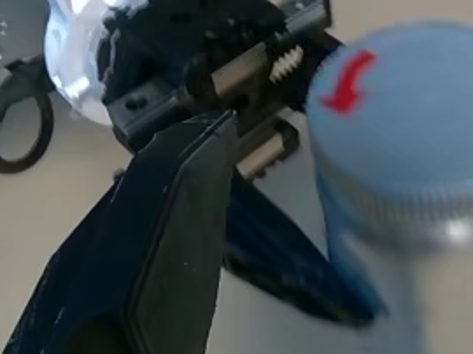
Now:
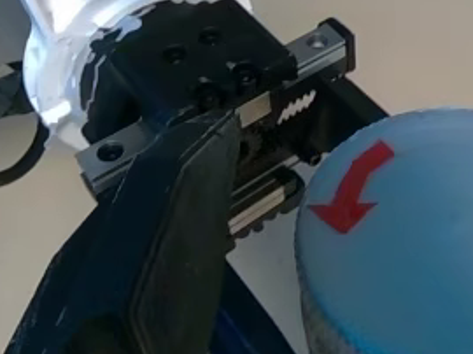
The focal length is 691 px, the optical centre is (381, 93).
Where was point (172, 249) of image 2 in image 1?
on the gripper
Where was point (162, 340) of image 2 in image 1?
on the gripper
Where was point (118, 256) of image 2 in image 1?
on the gripper
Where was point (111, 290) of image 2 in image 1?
on the gripper
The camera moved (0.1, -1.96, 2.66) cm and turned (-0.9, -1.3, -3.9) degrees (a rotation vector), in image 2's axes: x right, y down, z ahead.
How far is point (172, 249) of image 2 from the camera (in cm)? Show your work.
Same point in image 1: it moves with the camera, so can't triangulate
Depth: about 8.6 cm
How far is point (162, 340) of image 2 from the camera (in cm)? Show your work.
Same point in image 1: it moves with the camera, so can't triangulate
Depth: about 8.0 cm
